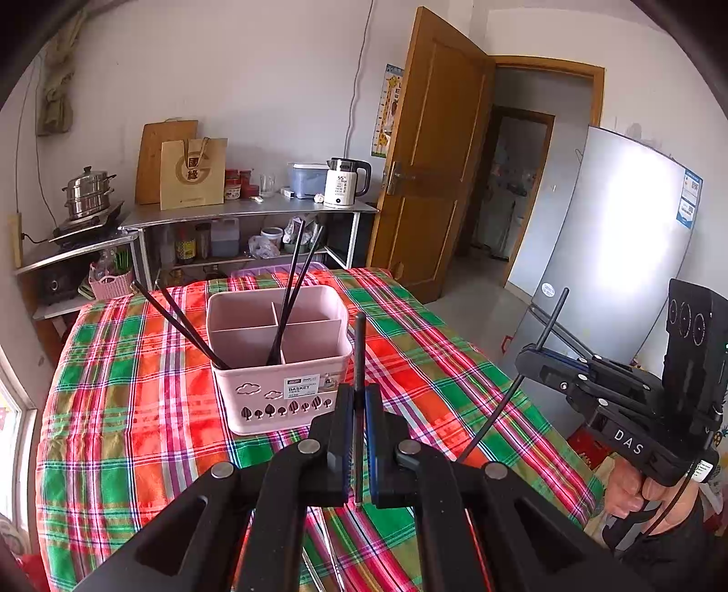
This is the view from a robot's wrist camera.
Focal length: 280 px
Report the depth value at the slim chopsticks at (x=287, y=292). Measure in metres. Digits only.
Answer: 0.270
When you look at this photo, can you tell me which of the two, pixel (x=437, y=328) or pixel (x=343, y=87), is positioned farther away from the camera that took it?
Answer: pixel (x=343, y=87)
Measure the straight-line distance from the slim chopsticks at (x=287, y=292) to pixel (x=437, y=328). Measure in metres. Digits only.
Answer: 0.362
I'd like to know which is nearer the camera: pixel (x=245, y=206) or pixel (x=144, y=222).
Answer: pixel (x=144, y=222)
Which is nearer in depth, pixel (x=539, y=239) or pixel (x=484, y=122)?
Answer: pixel (x=484, y=122)
